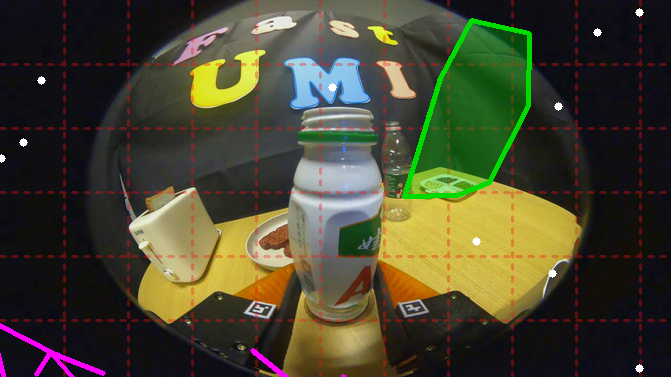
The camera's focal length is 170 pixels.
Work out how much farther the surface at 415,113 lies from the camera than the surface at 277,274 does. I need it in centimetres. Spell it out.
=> Sixty centimetres.
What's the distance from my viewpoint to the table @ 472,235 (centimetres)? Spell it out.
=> Twenty-three centimetres.
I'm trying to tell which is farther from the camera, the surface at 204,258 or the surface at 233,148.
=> The surface at 233,148.
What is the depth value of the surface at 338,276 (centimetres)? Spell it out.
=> Nine centimetres.
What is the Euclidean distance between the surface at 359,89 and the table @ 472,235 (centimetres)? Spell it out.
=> Seventy-one centimetres.
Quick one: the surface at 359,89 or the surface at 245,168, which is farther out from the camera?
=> The surface at 359,89.
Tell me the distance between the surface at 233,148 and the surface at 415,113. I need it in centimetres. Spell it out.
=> Eighty-two centimetres.
